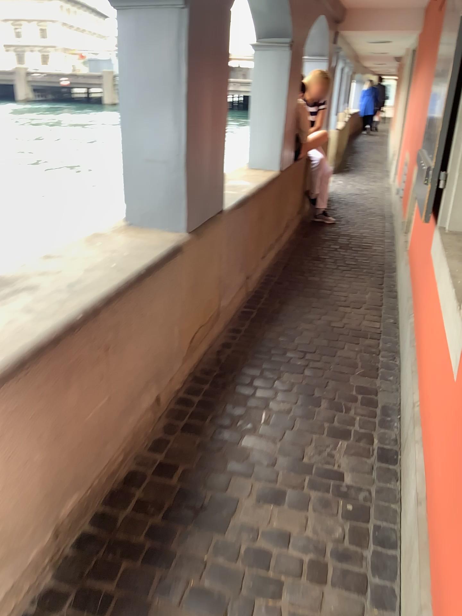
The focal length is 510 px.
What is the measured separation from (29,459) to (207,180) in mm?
1522

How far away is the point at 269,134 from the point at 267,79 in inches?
16.0

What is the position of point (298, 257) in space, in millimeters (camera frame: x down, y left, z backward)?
(-376, -586, -4402)

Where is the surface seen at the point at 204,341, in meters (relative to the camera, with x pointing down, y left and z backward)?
(0.22, 0.14, -2.76)

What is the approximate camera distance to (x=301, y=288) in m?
3.72

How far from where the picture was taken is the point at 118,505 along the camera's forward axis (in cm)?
172

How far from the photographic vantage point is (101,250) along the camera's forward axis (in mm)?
2039

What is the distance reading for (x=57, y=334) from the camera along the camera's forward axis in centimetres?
138

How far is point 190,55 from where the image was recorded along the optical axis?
6.95 ft

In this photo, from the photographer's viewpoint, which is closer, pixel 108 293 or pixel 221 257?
pixel 108 293

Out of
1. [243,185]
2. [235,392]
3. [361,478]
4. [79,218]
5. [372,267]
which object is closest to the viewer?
[361,478]

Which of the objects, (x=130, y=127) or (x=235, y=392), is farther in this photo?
(x=235, y=392)

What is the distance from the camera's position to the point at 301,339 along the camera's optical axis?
296cm

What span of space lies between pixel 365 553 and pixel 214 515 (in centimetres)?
49

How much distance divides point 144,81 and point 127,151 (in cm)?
30

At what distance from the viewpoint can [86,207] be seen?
2.20 metres

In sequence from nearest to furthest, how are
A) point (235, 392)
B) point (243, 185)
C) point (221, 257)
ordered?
point (235, 392) < point (221, 257) < point (243, 185)

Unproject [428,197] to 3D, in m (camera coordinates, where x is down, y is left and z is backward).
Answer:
(-0.44, -0.84, -2.17)

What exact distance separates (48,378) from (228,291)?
1.80m

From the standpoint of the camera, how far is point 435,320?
2113 millimetres

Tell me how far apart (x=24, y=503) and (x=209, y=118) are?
5.64ft

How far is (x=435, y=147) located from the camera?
220 centimetres

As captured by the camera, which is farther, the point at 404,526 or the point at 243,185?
the point at 243,185
